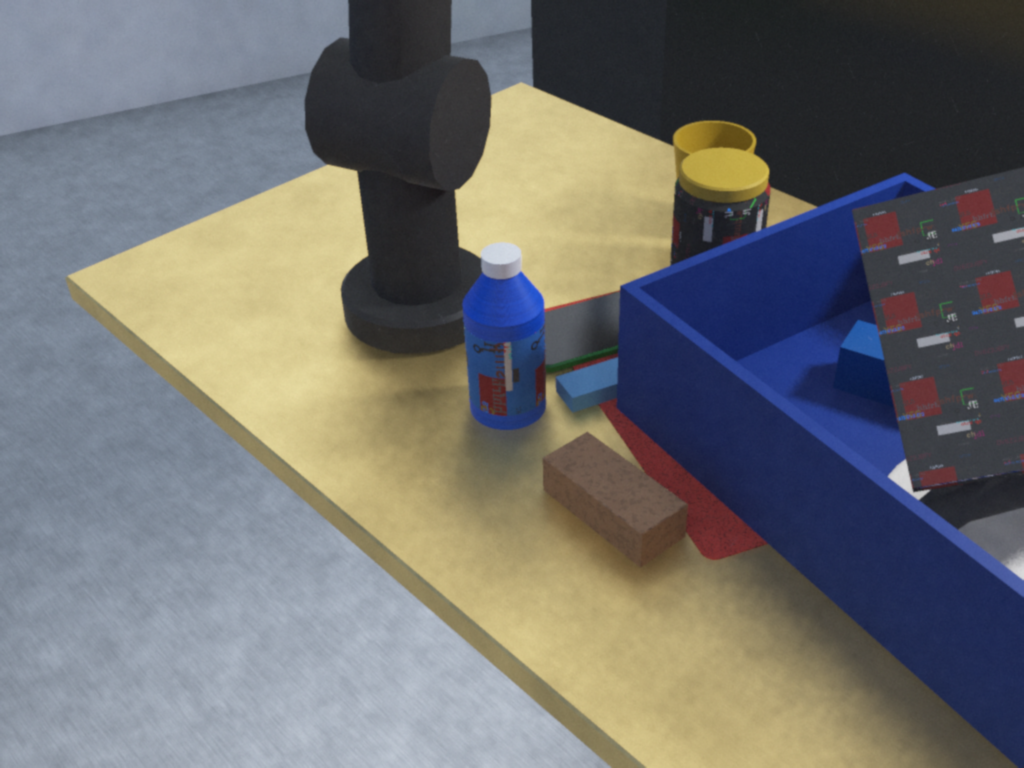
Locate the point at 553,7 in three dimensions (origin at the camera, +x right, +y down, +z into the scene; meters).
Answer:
(0.107, -0.973, 3.005)

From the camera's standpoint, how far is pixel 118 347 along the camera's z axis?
264.1 cm

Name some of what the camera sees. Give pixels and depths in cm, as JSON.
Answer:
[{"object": "block", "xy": [589, 385], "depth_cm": 94.8}, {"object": "box", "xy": [615, 498], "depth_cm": 82.0}]

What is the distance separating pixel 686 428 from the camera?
0.865 meters

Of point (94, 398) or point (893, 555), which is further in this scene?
point (94, 398)

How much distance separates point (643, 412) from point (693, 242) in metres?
0.201

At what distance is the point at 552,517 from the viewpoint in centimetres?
85.5

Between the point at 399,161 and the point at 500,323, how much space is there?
0.512ft

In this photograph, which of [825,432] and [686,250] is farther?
[686,250]

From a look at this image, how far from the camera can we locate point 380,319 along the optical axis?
100.0 centimetres

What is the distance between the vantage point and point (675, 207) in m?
1.042

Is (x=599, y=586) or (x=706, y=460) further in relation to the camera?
(x=706, y=460)

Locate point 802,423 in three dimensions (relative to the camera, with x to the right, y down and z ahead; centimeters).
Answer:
(18.6, 2.5, 74.4)

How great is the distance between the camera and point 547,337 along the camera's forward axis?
1.013 metres

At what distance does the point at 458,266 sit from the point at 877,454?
387 mm

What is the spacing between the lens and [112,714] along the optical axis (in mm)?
1862

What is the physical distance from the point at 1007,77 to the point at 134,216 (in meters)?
2.398

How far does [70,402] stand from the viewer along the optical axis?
2490 millimetres
